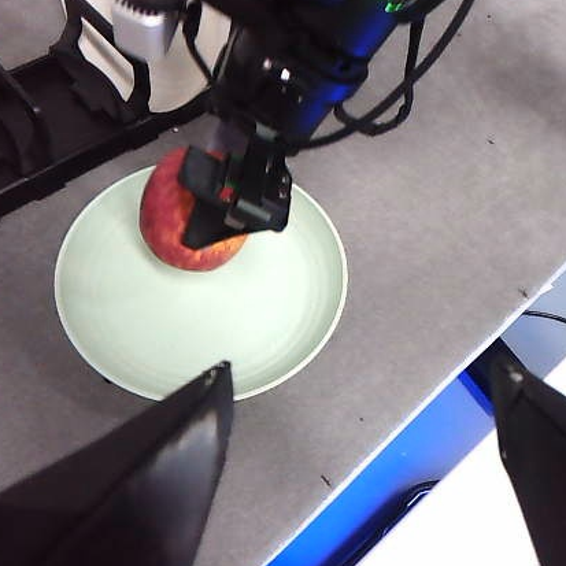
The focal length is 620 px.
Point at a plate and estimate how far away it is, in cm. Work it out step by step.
Position in the image: (273, 321)
Endpoints: (54, 269), (342, 310)
Size in pixels = sqrt((342 - 54)^2 + (310 - 269)^2) = 291 px
Real size: about 19.7 cm
Depth = focal length * real size / size in pixels = 620 * 19.7 / 291 = 42.0 cm
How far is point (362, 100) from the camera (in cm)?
58.8
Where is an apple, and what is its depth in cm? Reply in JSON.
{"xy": [177, 219], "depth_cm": 40.8}
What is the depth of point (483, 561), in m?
0.404
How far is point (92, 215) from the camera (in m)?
0.450
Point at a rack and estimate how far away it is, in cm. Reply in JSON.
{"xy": [11, 129], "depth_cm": 47.3}
